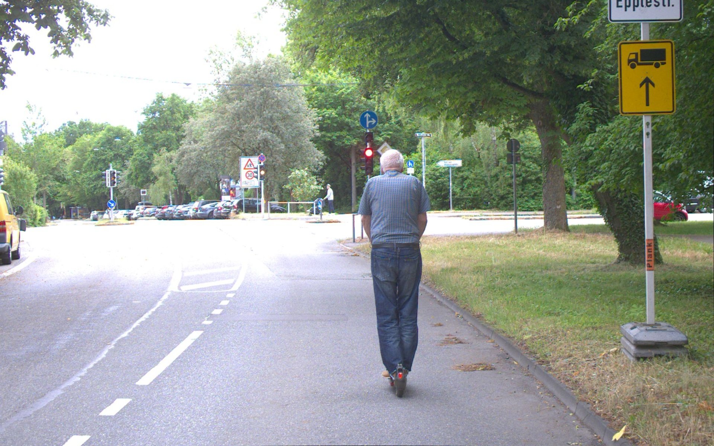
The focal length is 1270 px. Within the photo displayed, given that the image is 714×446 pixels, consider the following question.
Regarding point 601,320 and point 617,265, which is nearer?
point 601,320

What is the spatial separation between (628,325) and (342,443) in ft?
19.2

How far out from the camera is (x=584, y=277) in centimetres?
1898

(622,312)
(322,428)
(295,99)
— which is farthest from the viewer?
(295,99)

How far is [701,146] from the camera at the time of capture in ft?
39.9

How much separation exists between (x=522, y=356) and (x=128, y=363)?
12.3 feet

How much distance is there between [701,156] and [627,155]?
3.14m

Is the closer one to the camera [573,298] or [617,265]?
[573,298]

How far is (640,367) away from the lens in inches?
387

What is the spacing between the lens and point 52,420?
873 cm

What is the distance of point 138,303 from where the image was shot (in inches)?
738

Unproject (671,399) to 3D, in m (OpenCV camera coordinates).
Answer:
(2.04, 1.16, 8.21)

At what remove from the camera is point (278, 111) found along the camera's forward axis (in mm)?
79109

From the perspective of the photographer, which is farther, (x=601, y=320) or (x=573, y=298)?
(x=573, y=298)

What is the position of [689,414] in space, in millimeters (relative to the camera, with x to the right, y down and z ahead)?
(2036, 1187, 7754)

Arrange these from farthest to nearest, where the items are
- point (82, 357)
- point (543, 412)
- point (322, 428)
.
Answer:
1. point (82, 357)
2. point (543, 412)
3. point (322, 428)

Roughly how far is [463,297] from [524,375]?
23.1ft

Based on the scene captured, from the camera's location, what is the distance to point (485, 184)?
72.4 meters

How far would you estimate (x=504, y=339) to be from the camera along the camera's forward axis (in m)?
13.6

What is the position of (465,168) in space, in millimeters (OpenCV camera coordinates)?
(6361, -2807, 72843)

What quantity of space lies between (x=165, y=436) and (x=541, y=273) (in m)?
12.6

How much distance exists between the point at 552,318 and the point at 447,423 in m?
5.88

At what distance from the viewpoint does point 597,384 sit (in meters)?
9.46
